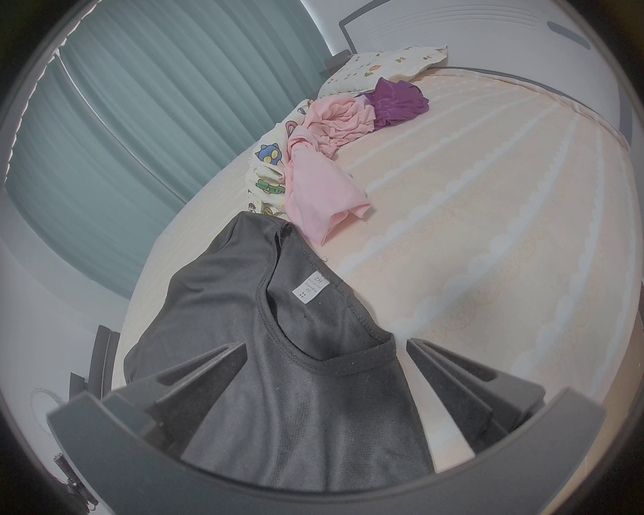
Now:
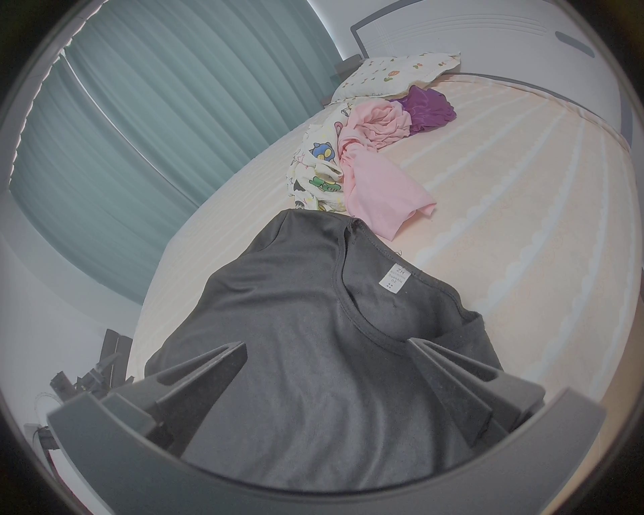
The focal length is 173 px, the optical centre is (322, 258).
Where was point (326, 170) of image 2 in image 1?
[267, 172]
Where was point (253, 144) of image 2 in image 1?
[240, 141]
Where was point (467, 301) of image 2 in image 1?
[385, 319]
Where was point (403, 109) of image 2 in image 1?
[366, 103]
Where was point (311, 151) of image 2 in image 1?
[257, 153]
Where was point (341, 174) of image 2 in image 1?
[282, 176]
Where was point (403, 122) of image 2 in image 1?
[365, 116]
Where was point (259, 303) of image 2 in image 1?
[206, 303]
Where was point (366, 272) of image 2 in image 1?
[287, 279]
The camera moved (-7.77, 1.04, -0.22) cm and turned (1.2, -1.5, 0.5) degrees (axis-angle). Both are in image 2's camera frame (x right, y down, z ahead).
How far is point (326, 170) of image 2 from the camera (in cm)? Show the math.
In image 1: (267, 172)
Lens distortion: too large to triangulate
Depth by eye ≈ 22.8 cm
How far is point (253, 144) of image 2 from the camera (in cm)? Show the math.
In image 1: (240, 141)
Lens distortion: too large to triangulate
Depth by eye ≈ 116.9 cm
